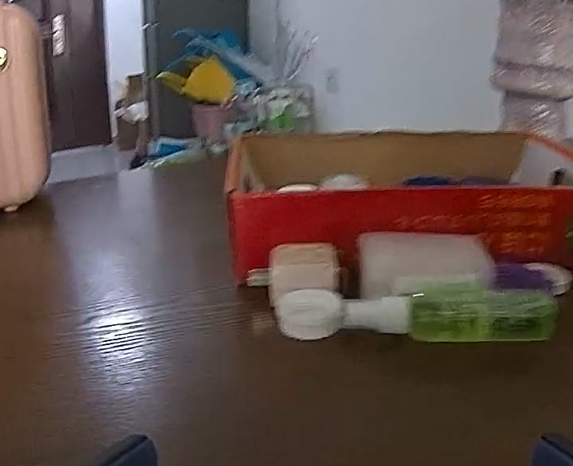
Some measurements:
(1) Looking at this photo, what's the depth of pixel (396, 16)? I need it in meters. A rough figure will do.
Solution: 1.69 meters
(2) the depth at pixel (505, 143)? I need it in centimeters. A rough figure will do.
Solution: 64 centimeters
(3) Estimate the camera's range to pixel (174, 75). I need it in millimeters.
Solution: 3006 millimeters
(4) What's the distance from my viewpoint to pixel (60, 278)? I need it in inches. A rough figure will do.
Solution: 19 inches
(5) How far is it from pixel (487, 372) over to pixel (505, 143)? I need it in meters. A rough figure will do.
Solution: 0.39 meters
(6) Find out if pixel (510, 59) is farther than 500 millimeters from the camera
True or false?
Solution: True
